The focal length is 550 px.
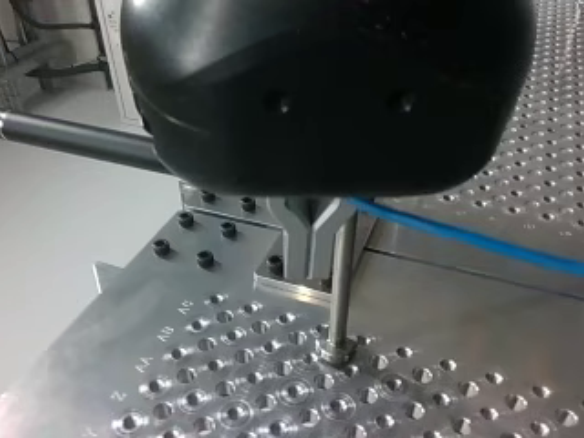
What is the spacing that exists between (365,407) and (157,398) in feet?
0.303

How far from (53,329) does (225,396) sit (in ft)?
3.555

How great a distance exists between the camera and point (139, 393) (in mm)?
247

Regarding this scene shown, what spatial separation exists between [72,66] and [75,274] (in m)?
1.055

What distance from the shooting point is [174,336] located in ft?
0.903

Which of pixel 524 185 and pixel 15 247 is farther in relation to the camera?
pixel 15 247

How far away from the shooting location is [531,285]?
0.305 m

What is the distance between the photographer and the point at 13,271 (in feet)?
4.427

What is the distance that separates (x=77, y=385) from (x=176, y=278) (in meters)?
0.081

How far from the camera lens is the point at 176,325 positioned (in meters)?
0.281

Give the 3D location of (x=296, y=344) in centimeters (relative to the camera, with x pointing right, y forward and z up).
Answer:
(0.2, 27.2, -6.1)

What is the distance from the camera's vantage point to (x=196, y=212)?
1.197 feet

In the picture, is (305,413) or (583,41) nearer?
(305,413)

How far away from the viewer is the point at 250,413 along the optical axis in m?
0.240

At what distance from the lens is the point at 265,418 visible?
0.779ft

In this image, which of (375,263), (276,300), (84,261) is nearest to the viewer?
(276,300)

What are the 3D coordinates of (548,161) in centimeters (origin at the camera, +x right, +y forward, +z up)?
(18.3, 40.9, 4.1)
